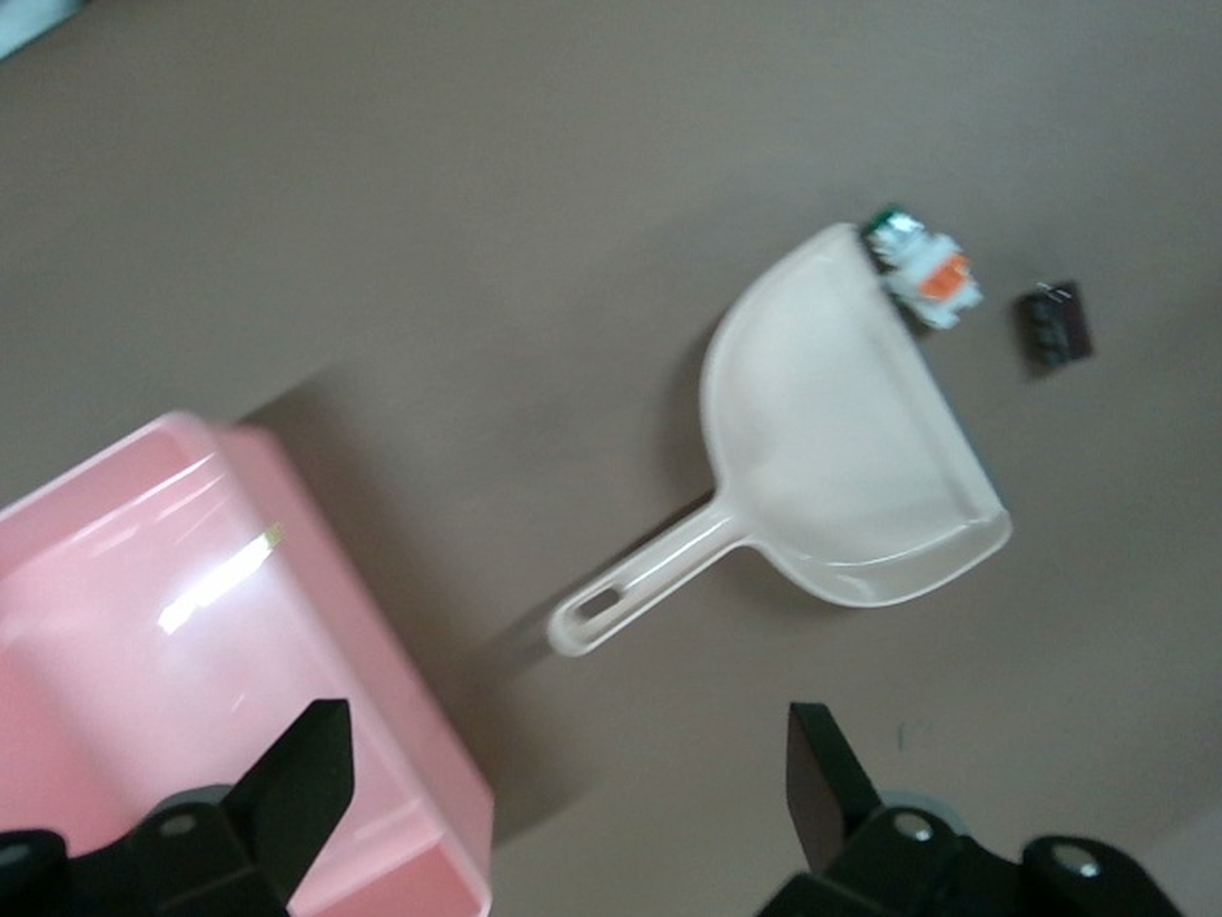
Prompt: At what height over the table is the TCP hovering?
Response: To bring its tips level with the table, the hand must descend 32.7 centimetres.

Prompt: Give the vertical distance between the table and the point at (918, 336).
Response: Relative to the table, the height of the point at (918, 336) is 0.0 centimetres.

